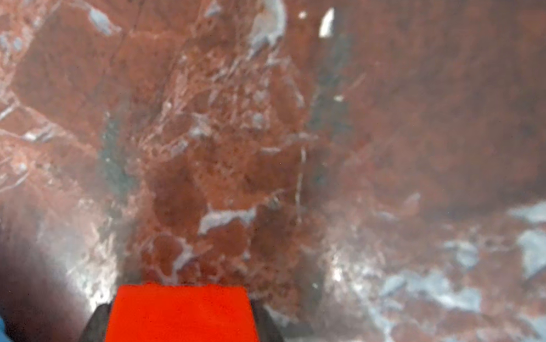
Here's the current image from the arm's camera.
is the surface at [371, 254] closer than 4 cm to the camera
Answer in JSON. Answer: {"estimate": false}
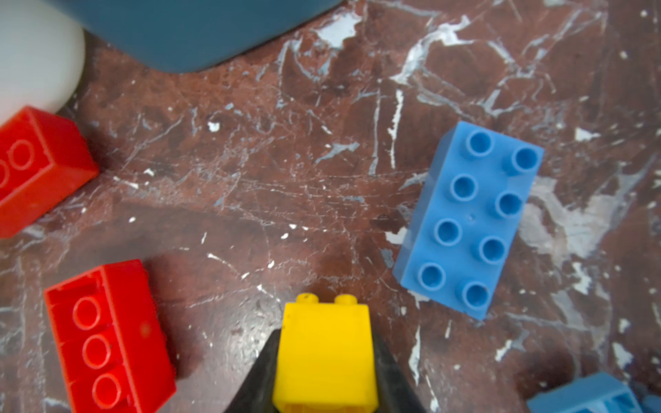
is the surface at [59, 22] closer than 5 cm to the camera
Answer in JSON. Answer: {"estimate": false}
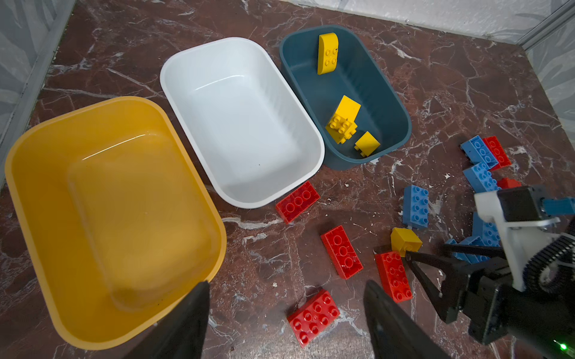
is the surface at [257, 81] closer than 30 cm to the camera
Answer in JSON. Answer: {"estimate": false}
